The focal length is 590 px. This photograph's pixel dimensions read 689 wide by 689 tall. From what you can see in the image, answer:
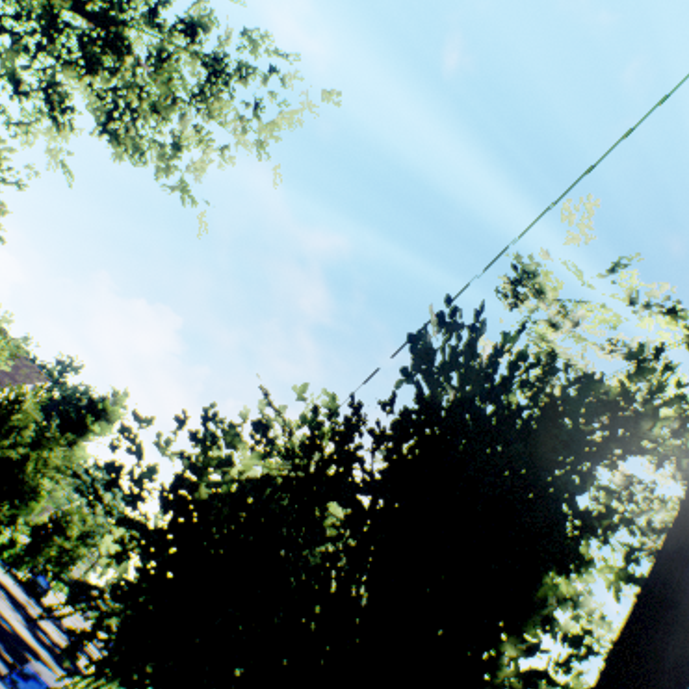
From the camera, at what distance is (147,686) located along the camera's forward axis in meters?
3.83

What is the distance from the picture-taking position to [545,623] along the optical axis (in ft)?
13.9

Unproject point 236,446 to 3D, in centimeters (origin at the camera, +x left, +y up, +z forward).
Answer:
(72, -70, 409)

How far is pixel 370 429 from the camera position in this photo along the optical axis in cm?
446

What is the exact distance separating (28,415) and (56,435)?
8.09 m

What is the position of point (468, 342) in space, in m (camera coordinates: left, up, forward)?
(-0.84, 0.01, 3.95)

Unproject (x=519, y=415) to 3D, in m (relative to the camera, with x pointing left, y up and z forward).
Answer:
(-1.29, -0.51, 4.32)

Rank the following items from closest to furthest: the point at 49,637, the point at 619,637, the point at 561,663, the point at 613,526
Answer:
the point at 619,637 < the point at 613,526 < the point at 561,663 < the point at 49,637

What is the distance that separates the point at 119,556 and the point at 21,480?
30.5m

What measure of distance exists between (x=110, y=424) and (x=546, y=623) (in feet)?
163

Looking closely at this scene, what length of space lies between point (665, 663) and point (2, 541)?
55.2 metres

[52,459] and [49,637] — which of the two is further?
[49,637]

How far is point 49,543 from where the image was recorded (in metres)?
45.7

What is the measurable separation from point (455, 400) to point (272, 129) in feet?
58.3

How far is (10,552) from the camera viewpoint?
52210 mm

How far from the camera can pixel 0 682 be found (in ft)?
34.3

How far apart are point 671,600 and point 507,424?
8.87ft

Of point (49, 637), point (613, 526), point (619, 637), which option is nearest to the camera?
point (619, 637)

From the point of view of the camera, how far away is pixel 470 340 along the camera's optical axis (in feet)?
13.0

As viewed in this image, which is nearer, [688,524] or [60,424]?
[688,524]

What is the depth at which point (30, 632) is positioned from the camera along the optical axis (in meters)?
32.2

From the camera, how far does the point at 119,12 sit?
16.7m
